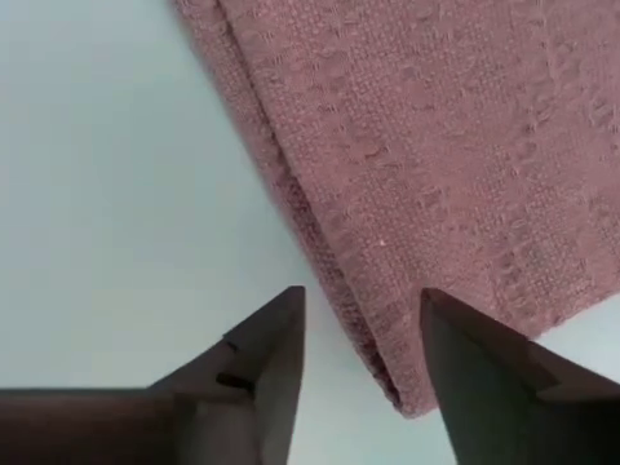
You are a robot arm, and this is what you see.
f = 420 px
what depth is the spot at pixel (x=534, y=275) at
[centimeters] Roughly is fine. 15 centimeters
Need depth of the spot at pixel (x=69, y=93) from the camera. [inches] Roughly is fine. 5 inches
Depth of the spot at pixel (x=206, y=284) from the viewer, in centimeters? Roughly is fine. 15 centimeters
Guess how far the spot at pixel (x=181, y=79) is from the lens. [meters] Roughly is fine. 0.14 meters
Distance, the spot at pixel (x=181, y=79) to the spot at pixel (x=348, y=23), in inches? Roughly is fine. 2 inches
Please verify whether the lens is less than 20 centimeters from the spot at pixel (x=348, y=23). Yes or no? yes
